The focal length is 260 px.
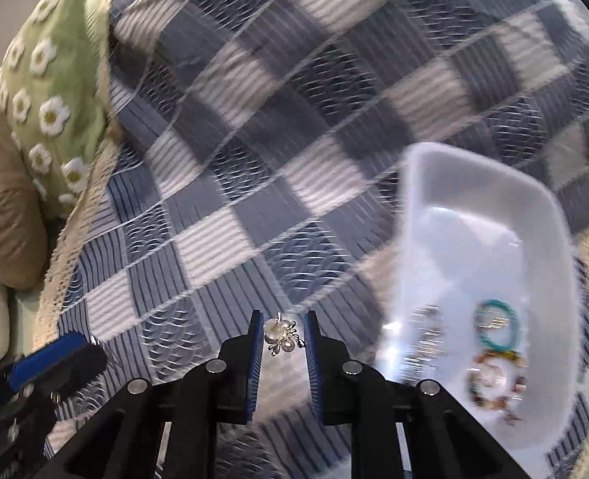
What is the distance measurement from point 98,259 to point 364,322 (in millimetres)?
336

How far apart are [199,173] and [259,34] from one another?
19.4 centimetres

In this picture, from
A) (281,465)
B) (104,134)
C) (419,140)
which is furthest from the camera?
(104,134)

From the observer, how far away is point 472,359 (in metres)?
0.181

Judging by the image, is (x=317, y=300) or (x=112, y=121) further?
(x=112, y=121)

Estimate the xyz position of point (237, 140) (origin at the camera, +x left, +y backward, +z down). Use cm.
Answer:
(6.5, -28.2, -11.6)

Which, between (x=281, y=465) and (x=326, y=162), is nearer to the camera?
(x=281, y=465)

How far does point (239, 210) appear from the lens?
11.53 inches

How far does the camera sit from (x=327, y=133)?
10.10 inches

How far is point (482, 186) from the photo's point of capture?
0.748 ft

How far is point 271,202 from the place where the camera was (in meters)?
0.293

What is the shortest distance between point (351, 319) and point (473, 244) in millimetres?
164

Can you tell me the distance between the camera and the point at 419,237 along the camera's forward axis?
251mm

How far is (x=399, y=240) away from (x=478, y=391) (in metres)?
0.167

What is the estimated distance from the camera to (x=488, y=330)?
19.1 cm

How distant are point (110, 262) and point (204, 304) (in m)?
0.160

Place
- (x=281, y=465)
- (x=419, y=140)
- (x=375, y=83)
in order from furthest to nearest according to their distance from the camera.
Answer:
(x=419, y=140) > (x=375, y=83) > (x=281, y=465)

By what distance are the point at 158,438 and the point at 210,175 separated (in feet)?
1.018

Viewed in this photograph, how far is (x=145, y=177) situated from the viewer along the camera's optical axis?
32.2 cm

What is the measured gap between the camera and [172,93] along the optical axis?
0.815ft

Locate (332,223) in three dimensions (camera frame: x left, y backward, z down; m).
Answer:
(-0.039, -0.271, -0.017)

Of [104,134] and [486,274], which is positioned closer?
[486,274]

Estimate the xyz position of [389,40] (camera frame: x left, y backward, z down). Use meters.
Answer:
(-0.087, -0.172, -0.178)
